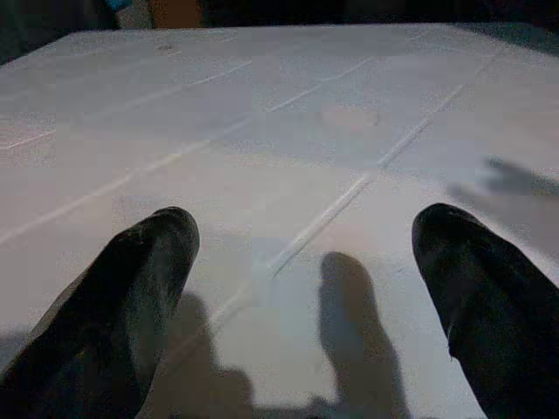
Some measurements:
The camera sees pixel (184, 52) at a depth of 47 cm.
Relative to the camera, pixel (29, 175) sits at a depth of 22 cm.
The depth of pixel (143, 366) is 7 cm.
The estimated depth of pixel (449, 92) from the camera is 33 cm.
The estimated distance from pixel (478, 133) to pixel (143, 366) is 27 cm.
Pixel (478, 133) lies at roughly 26 cm from the camera.
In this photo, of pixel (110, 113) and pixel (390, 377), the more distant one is pixel (110, 113).
